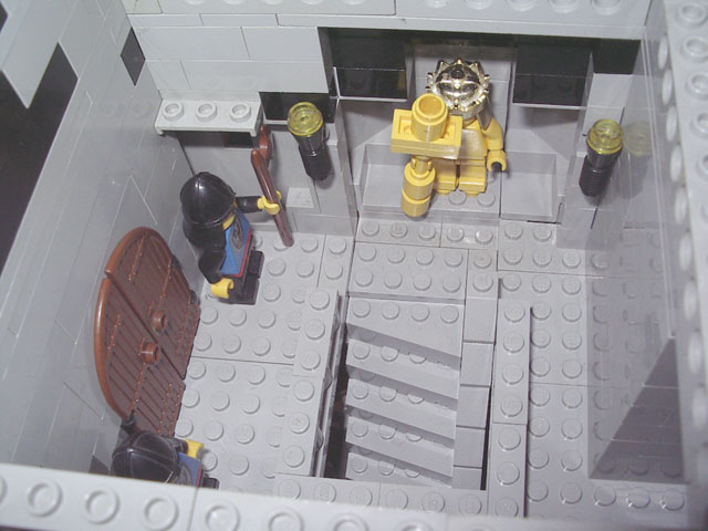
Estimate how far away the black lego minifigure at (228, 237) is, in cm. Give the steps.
Opposite edges: (220, 177), (220, 300)
Real span ≈ 3.1 cm
Span in pixels = 300 - 177 = 123 px
Focal length ≈ 780 px
Distance from the camera = focal length · real span / span in pixels = 780 · 3.1 / 123 = 19.7 cm
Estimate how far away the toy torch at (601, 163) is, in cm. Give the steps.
Opposite edges: (608, 118), (595, 198)
Real span ≈ 1.8 cm
Span in pixels = √((608 - 595)² + (198 - 118)²) = 81 px
Distance from the camera = focal length · real span / span in pixels = 780 · 1.8 / 81 = 17.3 cm
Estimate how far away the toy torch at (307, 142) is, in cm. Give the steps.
Opposite edges: (298, 102), (324, 180)
Real span ≈ 1.9 cm
Span in pixels = √((324 - 298)² + (180 - 102)²) = 82 px
Distance from the camera = focal length · real span / span in pixels = 780 · 1.9 / 82 = 18.1 cm
